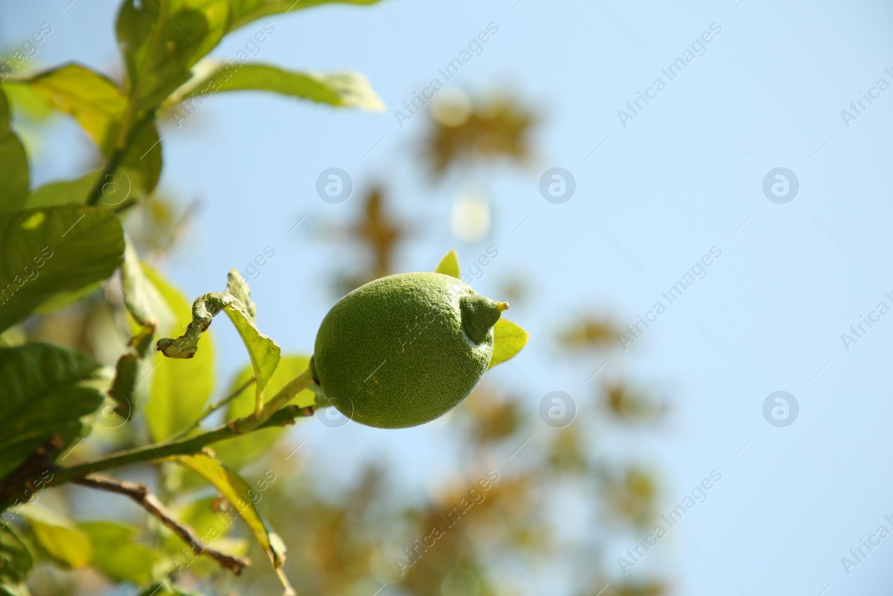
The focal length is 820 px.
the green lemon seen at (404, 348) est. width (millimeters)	48
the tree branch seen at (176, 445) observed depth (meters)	0.28
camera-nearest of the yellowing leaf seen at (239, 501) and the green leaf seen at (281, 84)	yellowing leaf
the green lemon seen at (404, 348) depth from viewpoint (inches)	10
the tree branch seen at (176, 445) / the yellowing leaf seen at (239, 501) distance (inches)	1
